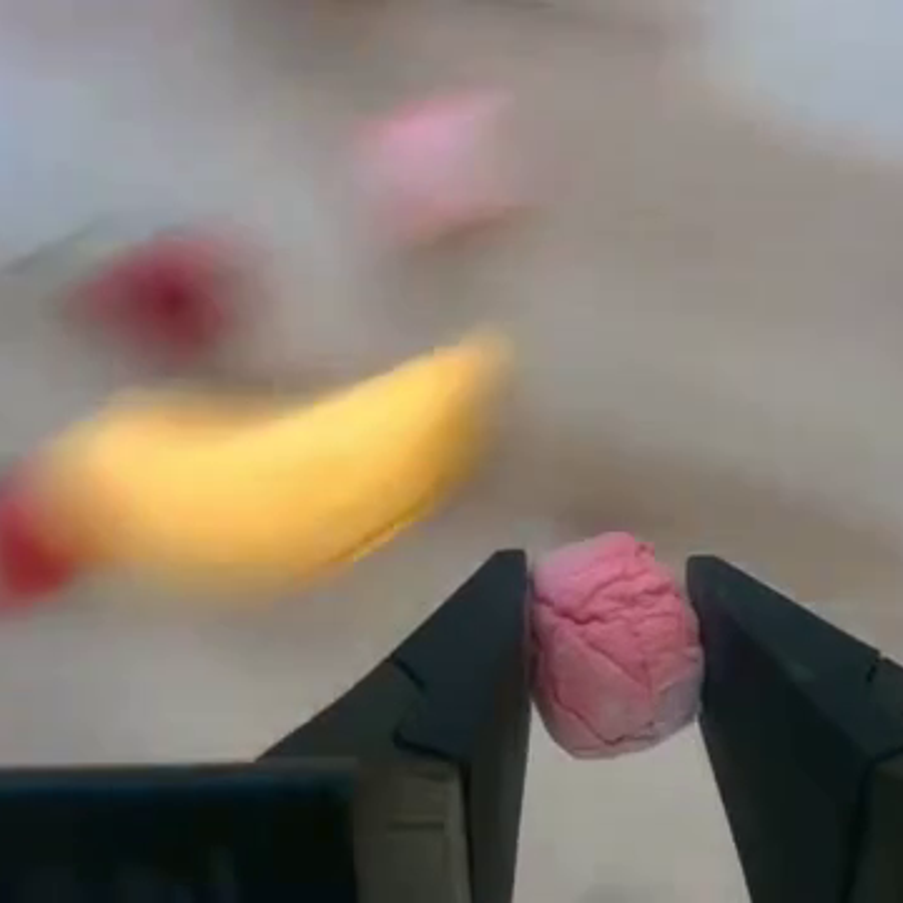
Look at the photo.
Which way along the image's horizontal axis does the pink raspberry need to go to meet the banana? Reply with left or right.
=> left
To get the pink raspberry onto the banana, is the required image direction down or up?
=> up
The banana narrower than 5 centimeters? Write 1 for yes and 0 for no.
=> 1
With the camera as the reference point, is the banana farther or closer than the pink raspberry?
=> farther
